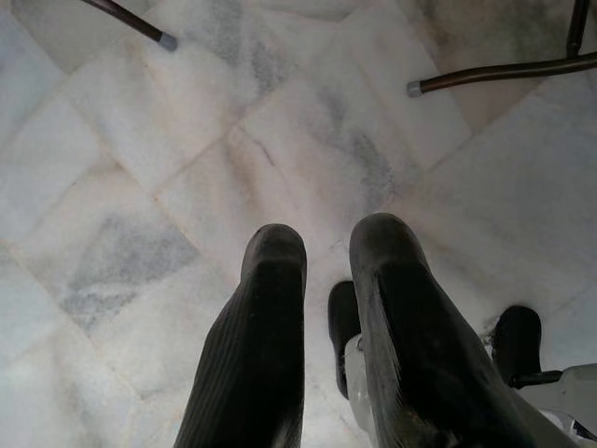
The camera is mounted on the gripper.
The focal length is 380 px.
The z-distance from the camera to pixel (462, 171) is 659 mm.
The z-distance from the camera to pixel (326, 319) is 657 mm.
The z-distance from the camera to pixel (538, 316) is 645 mm.
